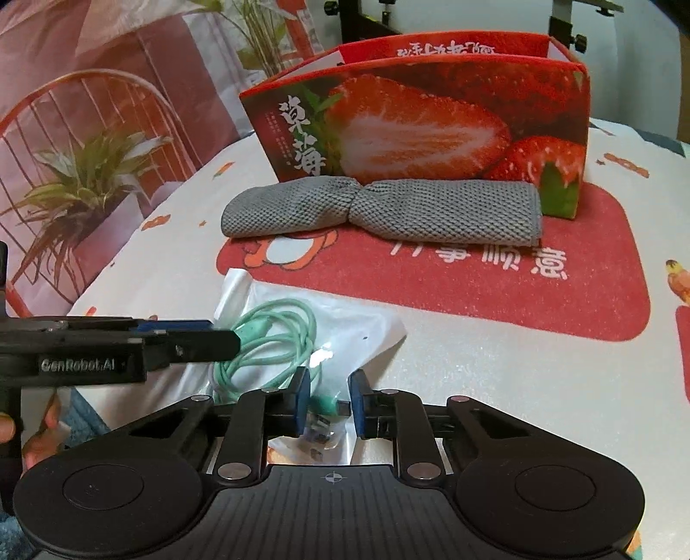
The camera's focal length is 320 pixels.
[INFO] strawberry-printed box (x, y): (431, 125)
[INFO] pixel of the desk: (495, 387)
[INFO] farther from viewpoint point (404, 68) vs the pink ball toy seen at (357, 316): no pink ball toy visible
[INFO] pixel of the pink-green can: not in this picture
